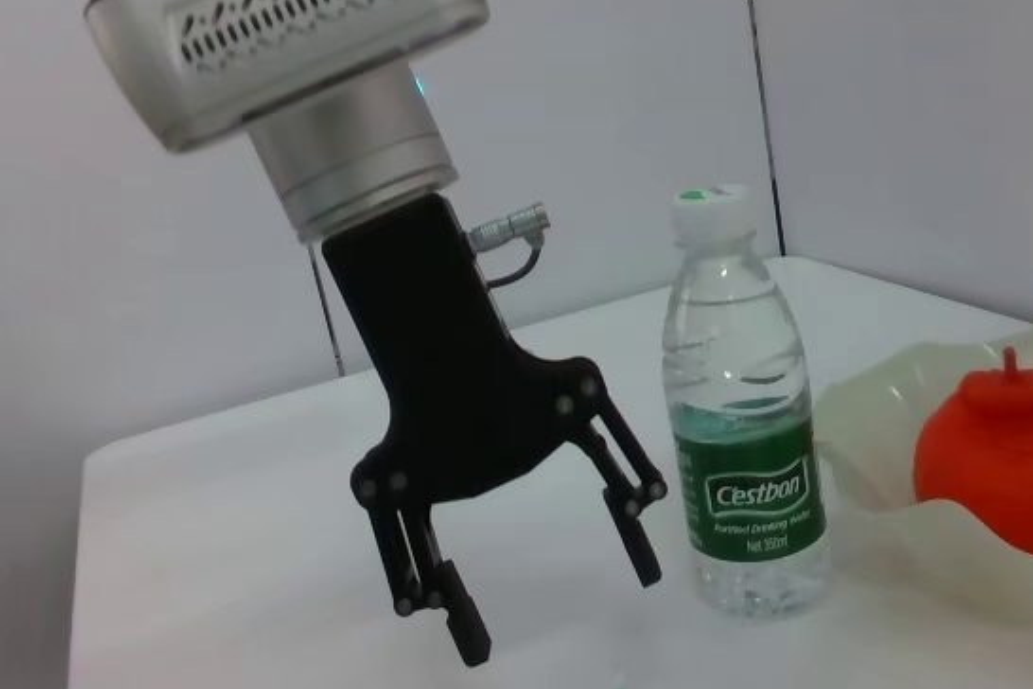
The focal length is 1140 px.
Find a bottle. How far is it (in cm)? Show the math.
Pixel: (738, 390)
Endpoints: (708, 189), (769, 617)
Size in the image = √((769 − 708)² + (617 − 189)²) = 432 px
True size ≈ 17.9 cm
Distance from the camera = focal length × true size / size in the image = 1140 × 17.9 / 432 = 47.2 cm
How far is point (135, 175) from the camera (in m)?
0.820
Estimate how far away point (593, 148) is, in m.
0.945
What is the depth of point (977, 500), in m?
0.483
